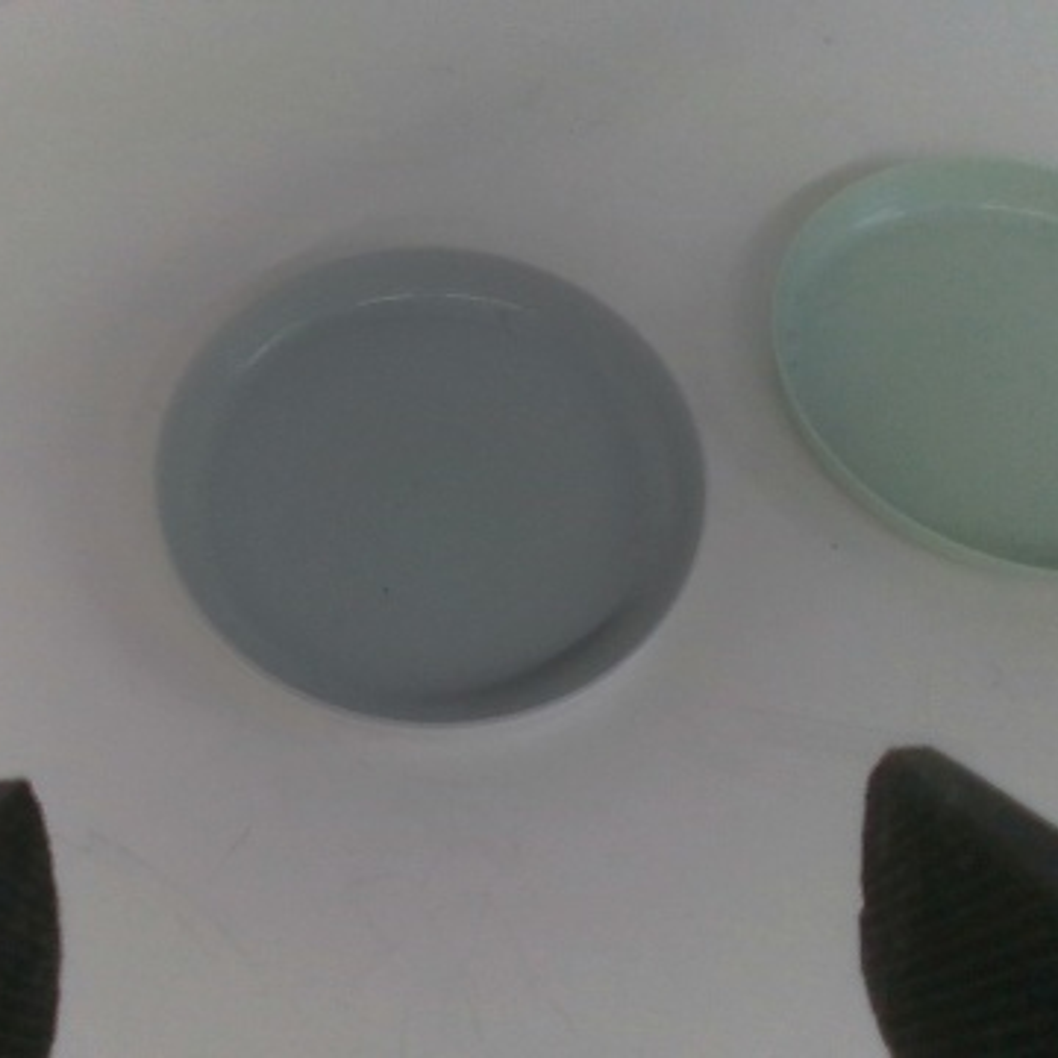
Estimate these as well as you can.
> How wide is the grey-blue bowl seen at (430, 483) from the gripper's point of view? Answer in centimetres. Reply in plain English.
Roughly 19.4 cm.
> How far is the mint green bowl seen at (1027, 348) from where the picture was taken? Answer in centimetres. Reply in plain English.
The camera is 53.2 cm from the mint green bowl seen at (1027, 348).
